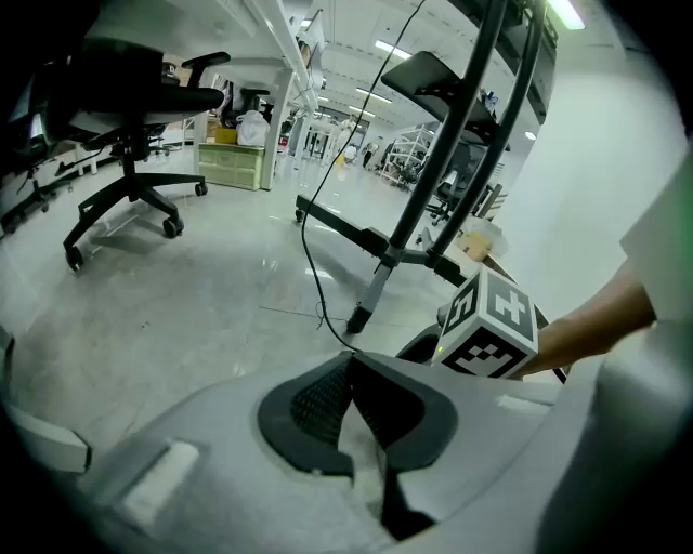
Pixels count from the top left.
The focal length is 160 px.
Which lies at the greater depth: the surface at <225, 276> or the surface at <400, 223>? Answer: surface at <400, 223>
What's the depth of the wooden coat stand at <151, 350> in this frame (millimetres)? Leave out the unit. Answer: no wooden coat stand visible
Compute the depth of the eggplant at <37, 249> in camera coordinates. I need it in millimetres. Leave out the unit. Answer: not in the image
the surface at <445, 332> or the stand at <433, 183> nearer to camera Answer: surface at <445, 332>
